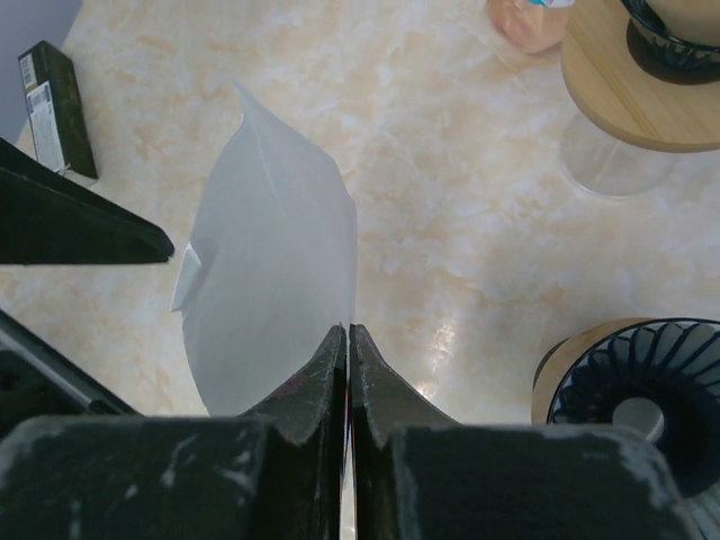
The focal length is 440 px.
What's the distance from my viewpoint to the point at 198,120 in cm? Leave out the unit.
48.8
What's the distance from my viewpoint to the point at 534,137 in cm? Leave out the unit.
37.2
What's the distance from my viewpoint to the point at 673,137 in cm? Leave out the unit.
20.9
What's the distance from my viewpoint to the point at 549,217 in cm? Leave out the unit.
35.9
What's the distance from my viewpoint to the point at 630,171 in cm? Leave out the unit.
34.4
